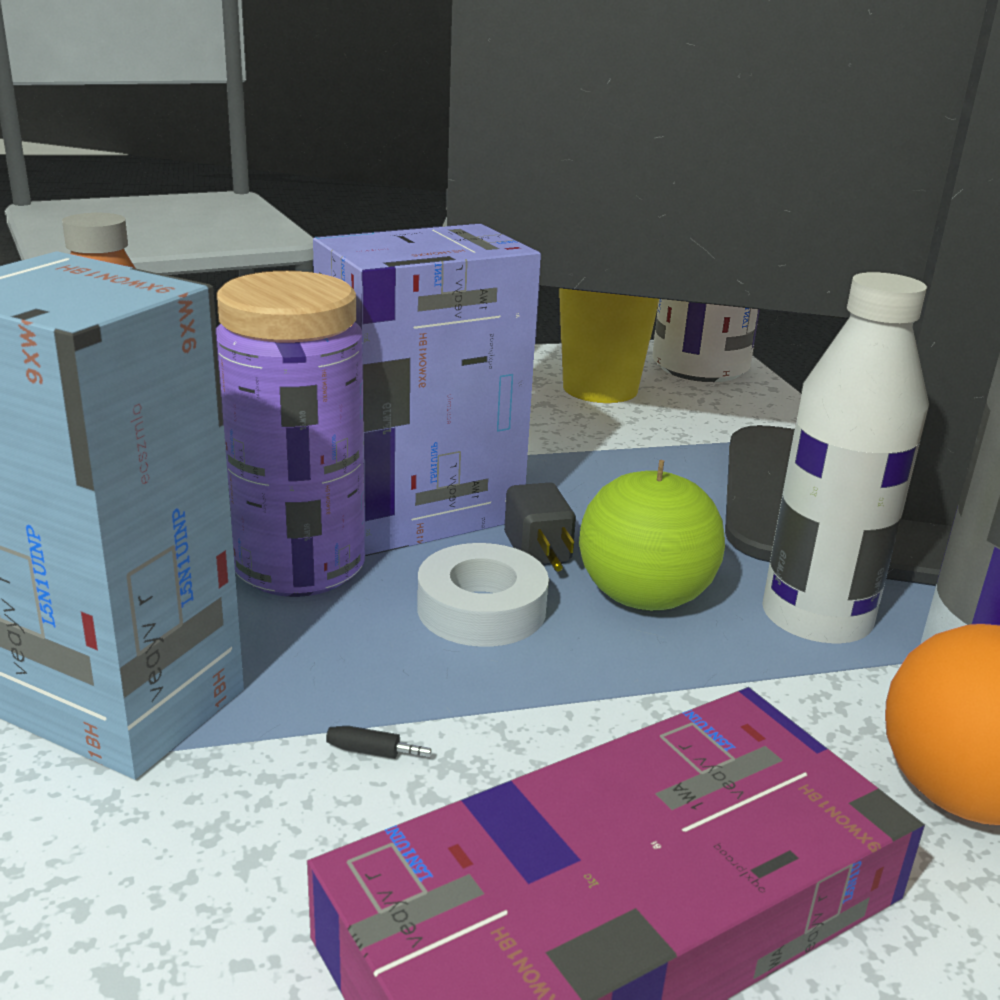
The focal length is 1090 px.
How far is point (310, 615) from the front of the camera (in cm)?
51.3

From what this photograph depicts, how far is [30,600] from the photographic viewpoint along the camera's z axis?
39.4cm

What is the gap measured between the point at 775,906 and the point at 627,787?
0.204ft

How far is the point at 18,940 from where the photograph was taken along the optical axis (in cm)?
34.5

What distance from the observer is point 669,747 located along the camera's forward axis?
1.273ft

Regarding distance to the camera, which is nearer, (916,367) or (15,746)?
(15,746)

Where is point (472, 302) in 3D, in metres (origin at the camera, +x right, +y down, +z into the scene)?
(-0.013, -0.096, 0.529)

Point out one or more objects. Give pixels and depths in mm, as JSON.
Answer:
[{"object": "box", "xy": [440, 374], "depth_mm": 538}]

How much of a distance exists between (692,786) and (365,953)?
4.97 inches

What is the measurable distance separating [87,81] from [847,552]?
5.741ft

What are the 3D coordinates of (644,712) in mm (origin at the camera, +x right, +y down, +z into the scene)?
(61, 90, 462)

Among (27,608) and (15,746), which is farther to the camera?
(15,746)

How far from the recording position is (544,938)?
31.2 cm

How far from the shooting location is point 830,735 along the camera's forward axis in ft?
1.491

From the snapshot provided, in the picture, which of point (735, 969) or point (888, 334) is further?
point (888, 334)

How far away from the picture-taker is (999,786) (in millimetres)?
379

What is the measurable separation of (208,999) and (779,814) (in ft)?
0.622

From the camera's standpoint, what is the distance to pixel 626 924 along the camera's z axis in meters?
0.317
